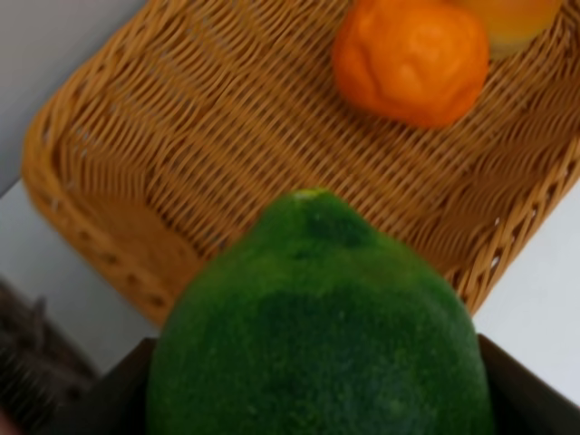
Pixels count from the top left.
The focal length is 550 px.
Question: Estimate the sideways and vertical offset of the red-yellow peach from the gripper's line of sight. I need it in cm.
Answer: right: 9.2 centimetres, up: 6.4 centimetres

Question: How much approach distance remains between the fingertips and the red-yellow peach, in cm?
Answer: 16.1 centimetres

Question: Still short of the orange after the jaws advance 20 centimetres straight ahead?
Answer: nope

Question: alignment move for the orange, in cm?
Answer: right: 4.4 centimetres, up: 5.0 centimetres

